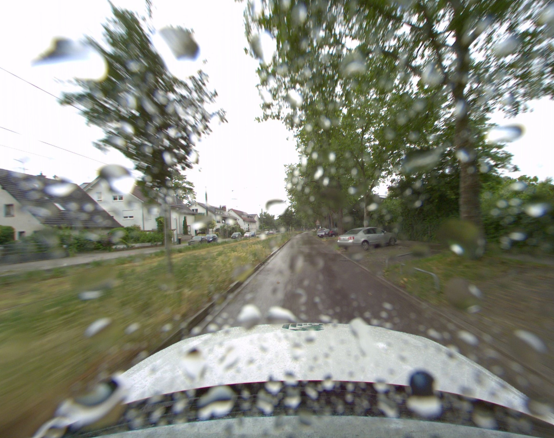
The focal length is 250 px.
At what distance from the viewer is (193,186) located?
5921mm

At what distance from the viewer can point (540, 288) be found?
15.2 feet

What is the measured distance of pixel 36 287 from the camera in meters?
8.90

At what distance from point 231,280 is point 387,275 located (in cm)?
466

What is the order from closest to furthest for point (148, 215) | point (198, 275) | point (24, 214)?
point (198, 275) → point (24, 214) → point (148, 215)

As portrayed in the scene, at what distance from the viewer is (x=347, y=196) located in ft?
149

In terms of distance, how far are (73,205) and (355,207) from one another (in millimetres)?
36533

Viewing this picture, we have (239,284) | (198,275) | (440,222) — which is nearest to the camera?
(198,275)

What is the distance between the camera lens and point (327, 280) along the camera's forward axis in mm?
7266

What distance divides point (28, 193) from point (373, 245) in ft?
114

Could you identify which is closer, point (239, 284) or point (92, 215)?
point (239, 284)

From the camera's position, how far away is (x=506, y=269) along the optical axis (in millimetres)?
6355

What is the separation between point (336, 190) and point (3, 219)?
35583mm

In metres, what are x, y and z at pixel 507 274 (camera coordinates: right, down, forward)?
(5.99, 1.42, 5.90)

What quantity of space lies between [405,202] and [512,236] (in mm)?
10419

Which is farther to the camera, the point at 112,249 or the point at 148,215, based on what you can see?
the point at 148,215

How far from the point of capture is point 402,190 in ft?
62.1

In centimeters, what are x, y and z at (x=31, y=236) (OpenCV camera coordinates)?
(-2442, 177, 2746)

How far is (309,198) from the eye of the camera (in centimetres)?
4693

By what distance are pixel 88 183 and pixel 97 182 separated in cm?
813

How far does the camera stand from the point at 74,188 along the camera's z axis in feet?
118

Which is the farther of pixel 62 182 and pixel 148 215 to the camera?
pixel 148 215

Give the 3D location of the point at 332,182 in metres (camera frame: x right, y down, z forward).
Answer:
(8.94, -5.71, 39.12)
